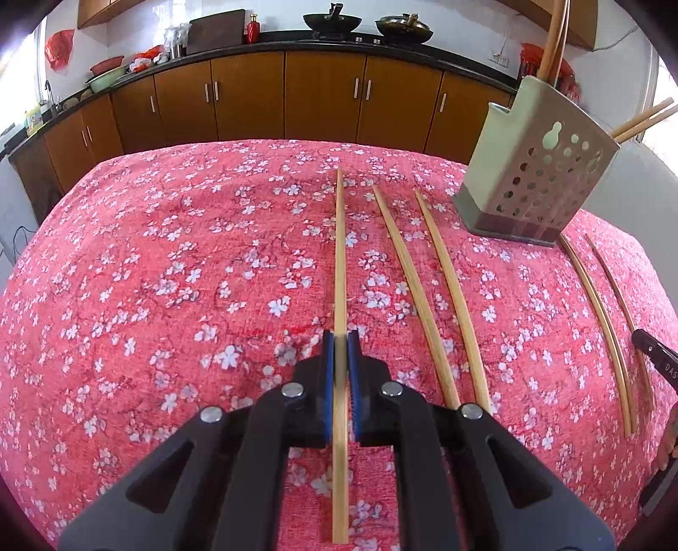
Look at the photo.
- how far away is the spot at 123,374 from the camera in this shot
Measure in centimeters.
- 9.9 cm
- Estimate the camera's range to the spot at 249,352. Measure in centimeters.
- 12.1 cm
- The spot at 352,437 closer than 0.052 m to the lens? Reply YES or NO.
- NO
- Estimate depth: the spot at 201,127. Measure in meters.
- 1.129 m
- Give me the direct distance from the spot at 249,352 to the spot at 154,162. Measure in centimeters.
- 28.5 cm
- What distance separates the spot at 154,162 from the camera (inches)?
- 9.5 in
